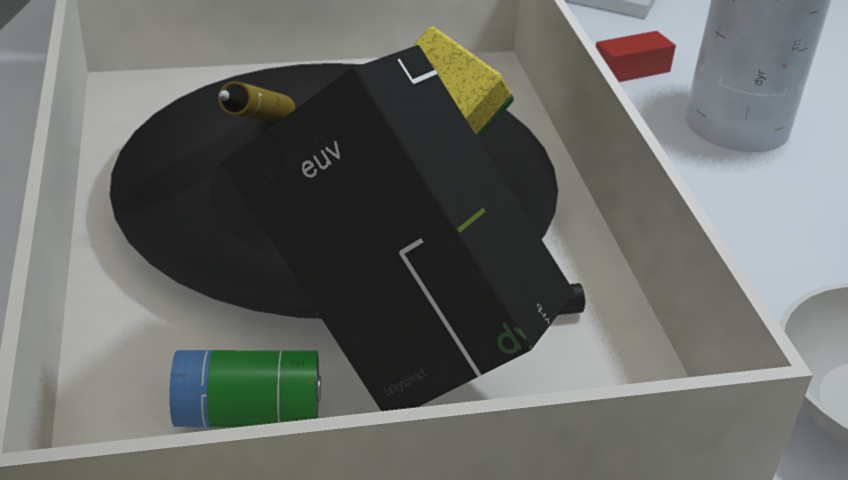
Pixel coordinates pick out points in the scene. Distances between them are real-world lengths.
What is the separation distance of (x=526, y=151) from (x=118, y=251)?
9.33 inches

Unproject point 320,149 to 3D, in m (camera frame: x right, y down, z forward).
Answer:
(-0.041, -0.036, 0.423)

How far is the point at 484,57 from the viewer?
745 mm

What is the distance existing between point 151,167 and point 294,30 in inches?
6.45

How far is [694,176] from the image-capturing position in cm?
64.6

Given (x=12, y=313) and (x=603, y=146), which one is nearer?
(x=12, y=313)

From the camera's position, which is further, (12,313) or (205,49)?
(205,49)

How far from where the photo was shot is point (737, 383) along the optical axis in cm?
40.3

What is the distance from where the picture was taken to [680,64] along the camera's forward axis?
757 millimetres

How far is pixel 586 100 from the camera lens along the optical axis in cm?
61.5

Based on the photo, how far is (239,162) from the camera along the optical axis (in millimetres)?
440

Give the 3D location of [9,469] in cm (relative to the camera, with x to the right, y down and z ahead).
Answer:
(-13.8, 7.6, 35.7)

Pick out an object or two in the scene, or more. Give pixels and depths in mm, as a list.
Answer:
- battery (243, 387): 448 mm
- block (637, 55): 725 mm

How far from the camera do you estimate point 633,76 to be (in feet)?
2.411

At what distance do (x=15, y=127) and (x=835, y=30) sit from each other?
0.589 meters

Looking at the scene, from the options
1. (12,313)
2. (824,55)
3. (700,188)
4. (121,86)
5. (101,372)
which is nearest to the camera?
(12,313)

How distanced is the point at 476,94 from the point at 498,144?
7.4 cm

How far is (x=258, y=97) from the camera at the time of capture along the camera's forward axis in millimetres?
574
